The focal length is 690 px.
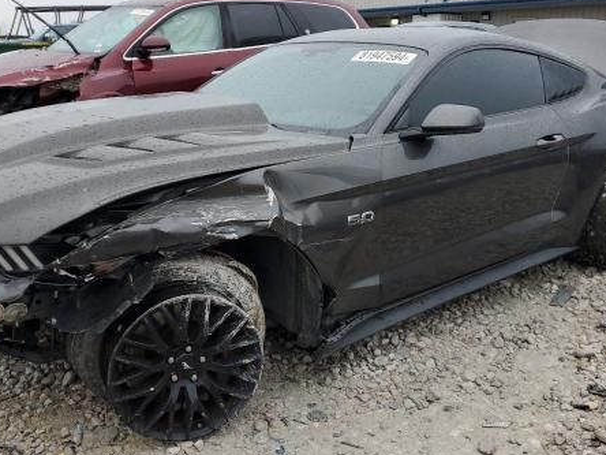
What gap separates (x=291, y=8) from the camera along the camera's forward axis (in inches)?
288

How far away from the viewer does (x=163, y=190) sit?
8.25 ft

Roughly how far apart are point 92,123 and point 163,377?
43.7 inches

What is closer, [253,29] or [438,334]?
[438,334]

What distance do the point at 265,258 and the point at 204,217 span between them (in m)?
0.51

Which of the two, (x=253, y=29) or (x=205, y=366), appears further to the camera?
(x=253, y=29)

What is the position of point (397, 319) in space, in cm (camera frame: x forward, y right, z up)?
(322, 44, -42)

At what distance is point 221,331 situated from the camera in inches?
104

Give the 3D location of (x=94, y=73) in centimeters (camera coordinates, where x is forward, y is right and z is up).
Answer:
(646, -196, 145)

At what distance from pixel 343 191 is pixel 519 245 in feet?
4.67

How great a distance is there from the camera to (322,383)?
3179 mm

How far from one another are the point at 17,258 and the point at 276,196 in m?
0.97

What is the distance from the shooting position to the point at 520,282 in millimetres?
4367

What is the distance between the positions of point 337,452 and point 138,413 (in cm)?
78

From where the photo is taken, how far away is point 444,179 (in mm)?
3261

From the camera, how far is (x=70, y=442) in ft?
8.81

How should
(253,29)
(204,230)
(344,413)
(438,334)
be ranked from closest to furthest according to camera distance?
(204,230) < (344,413) < (438,334) < (253,29)

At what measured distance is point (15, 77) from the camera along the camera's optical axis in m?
6.57

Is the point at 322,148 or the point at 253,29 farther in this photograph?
the point at 253,29

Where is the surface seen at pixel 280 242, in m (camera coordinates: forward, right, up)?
(2.88, -0.09, -0.06)

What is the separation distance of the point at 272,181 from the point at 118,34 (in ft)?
15.6

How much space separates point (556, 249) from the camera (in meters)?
4.18

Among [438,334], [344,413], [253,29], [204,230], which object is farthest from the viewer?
[253,29]
